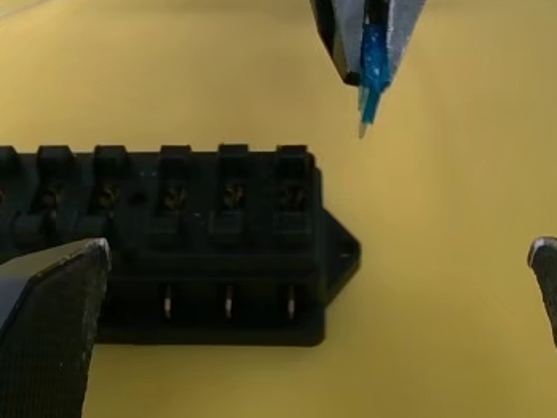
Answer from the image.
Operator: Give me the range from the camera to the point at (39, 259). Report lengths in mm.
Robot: 85 mm
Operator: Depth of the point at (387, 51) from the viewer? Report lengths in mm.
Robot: 123 mm
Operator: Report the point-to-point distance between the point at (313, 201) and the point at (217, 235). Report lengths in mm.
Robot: 24 mm
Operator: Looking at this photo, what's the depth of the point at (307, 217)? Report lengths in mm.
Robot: 142 mm
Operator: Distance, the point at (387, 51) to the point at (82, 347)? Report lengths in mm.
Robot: 79 mm
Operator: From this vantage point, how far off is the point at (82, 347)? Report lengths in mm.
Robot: 91 mm
